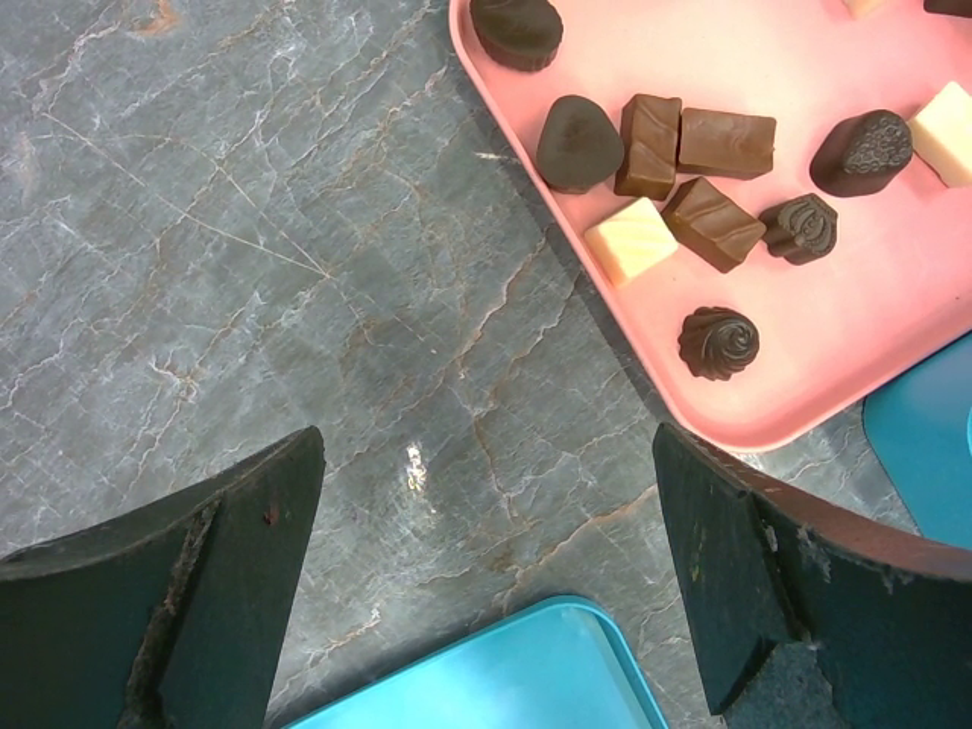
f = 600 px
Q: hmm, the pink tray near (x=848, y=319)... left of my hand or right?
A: Right.
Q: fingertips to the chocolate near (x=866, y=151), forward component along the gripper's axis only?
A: Looks like 12.2 cm.
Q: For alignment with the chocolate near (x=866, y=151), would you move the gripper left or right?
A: right
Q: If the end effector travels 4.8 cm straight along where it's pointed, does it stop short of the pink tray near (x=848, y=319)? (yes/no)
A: yes
